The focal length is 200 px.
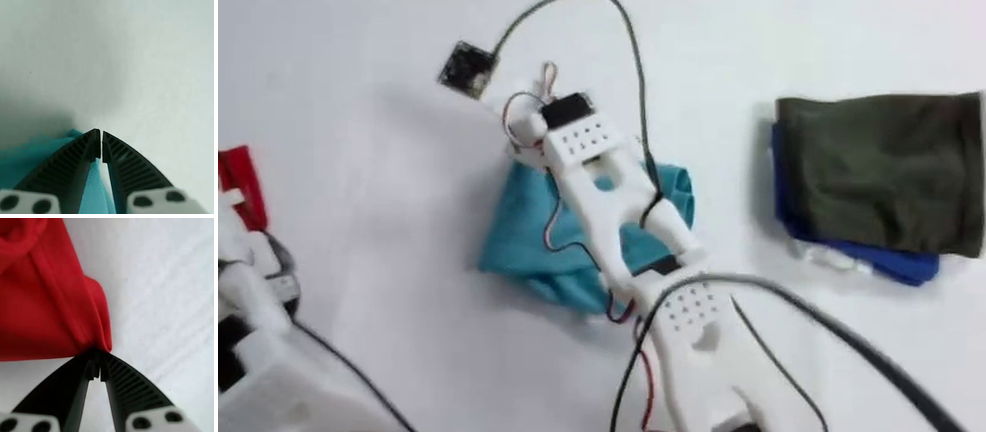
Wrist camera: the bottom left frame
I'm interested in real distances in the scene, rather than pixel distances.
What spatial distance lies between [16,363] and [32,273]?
2.78 inches

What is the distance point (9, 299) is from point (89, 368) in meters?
0.061

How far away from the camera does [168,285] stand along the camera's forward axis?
15.7cm

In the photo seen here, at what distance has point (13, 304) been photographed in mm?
120

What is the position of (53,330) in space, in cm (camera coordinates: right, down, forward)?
(-3.5, 0.4, 13.2)

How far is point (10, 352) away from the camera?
0.427 ft

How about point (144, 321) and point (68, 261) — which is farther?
point (144, 321)

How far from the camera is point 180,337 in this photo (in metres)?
0.183

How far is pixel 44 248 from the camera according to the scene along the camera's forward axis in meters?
0.112

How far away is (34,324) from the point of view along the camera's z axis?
0.126 metres

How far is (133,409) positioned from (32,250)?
0.095 metres

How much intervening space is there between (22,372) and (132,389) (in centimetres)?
9.8

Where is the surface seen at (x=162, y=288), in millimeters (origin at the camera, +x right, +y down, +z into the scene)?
(44, -29, 157)

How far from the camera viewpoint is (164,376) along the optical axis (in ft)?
0.671

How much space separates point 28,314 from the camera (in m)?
0.123

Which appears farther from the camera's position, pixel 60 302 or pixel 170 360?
pixel 170 360

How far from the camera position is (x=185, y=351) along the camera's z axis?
0.632ft

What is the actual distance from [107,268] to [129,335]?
0.061 m

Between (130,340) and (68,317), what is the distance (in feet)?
0.226

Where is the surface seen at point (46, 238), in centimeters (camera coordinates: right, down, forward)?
(-3.3, -4.8, 11.2)
